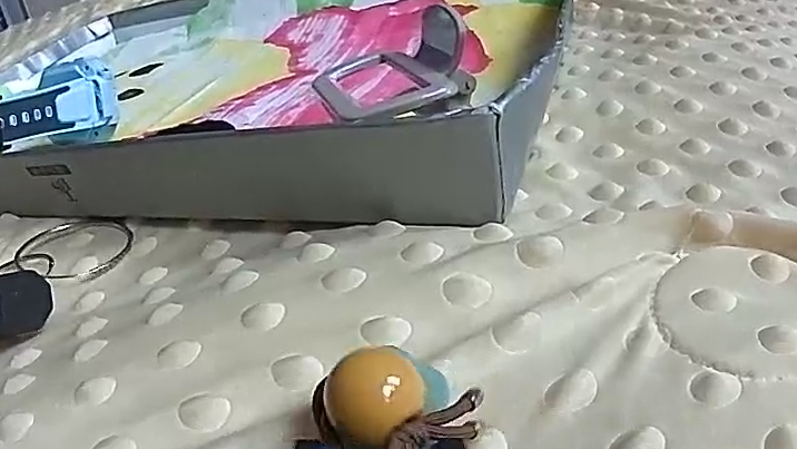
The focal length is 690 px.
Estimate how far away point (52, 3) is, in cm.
134.9
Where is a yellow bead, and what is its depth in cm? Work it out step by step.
Pixel: (375, 399)
Edges: (331, 427), (413, 362)
Apparent size = √((413 − 331)² + (427 − 362)²) = 105 px
Physical size ≈ 1.9 cm
Depth = focal length × physical size / apparent size = 690 × 1.9 / 105 = 12.5 cm
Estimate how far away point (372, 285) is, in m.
0.169
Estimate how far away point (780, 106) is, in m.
0.218
